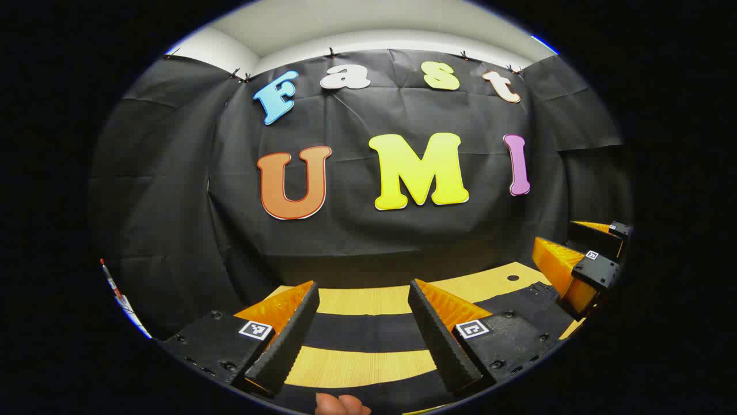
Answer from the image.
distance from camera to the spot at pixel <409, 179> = 24.2 inches
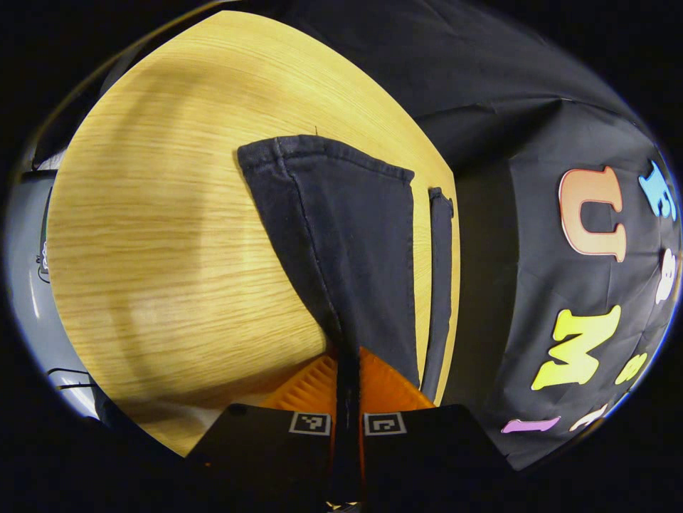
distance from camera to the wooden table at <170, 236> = 2.6 inches
